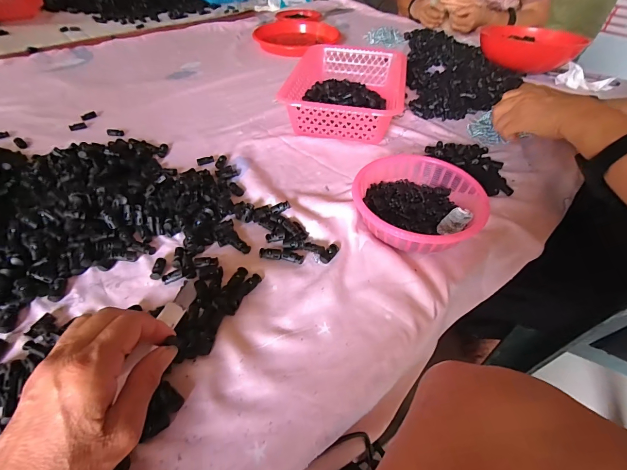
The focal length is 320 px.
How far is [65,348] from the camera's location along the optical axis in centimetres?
21.0

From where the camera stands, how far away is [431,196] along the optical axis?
1.516ft

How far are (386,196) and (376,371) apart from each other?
23.6cm

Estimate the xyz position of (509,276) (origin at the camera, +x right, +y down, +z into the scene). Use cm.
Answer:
(27.6, 5.9, 45.5)

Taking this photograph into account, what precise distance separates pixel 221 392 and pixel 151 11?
1221 mm

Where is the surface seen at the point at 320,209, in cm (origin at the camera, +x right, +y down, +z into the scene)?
(1.0, -3.6, 45.5)

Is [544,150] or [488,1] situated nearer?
[544,150]

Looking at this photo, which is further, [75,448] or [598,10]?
[598,10]

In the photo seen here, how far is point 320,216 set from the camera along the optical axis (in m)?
0.447

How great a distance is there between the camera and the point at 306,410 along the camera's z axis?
0.945 ft

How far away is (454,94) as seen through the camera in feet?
2.166

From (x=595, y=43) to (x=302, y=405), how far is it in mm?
2171

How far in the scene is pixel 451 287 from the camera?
0.379 m

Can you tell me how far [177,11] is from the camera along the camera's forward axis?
3.511 feet

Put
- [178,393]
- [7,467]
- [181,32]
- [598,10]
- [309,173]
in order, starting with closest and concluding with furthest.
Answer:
1. [7,467]
2. [178,393]
3. [309,173]
4. [181,32]
5. [598,10]

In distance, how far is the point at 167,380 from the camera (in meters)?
0.299

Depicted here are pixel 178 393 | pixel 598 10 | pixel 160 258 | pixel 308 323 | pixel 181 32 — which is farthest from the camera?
pixel 598 10

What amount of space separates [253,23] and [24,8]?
2.272ft

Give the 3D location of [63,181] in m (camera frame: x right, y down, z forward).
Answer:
(-0.355, -0.076, 0.460)

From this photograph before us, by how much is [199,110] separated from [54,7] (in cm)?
84.9

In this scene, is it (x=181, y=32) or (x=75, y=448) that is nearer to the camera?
(x=75, y=448)

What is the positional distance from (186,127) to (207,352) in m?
0.437

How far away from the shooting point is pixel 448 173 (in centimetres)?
46.4
